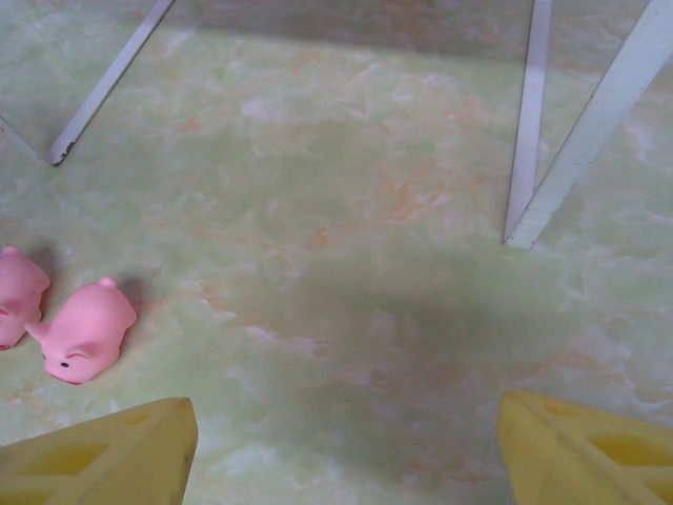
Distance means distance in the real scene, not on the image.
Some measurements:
Prompt: How far is it from the spot at (395, 242) over to the spot at (472, 455)?
Response: 104 mm.

Prompt: Work out which of the spot at (471, 319) and the spot at (472, 455) is closer to the camera.
Response: The spot at (472, 455).

Prompt: In terms of distance from the camera, does the spot at (395, 242) exceed the spot at (656, 440)?
Response: Yep.

Prompt: Tell me how far into the scene the spot at (65, 230) sits, measured from the camera.
Response: 234 mm.

Prompt: I want to know how far the spot at (403, 48) is from the spot at (656, 440).
Response: 274 mm.

Prompt: Distance from the spot at (471, 319) to the spot at (153, 81)?
Response: 263 mm.

